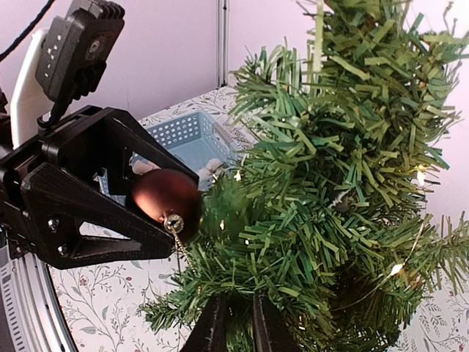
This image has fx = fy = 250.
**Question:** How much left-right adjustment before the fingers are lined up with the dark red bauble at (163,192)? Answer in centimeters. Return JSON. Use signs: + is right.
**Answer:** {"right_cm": -3.7}

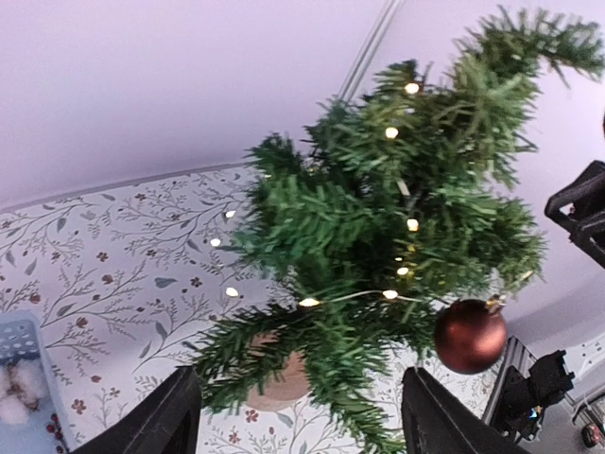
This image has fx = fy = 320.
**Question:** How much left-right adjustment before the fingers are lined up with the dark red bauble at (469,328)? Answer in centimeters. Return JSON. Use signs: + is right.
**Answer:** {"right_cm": 9.8}

